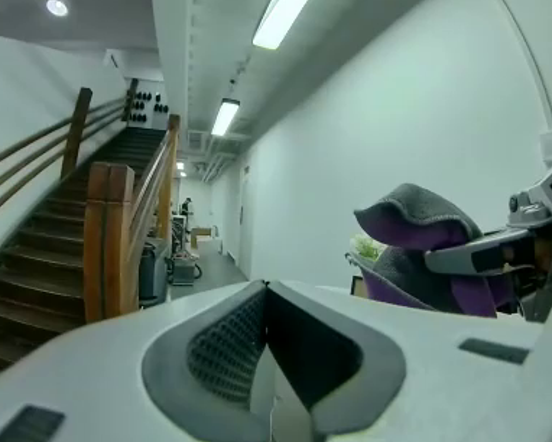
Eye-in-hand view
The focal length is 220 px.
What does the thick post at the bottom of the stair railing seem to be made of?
Brown wood
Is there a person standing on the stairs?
No, nobody is on the stairs.
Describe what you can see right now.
I see my gripper's dark fingers over a white surface, another robotic arm holding a grey and purple cloth on the right, and a staircase beside a white-walled corridor on the left.
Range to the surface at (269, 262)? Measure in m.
about 2.56 m
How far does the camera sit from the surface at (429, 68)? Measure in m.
about 0.72 m
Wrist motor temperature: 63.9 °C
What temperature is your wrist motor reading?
63.9 °C
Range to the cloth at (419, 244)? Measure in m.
about 0.20 m
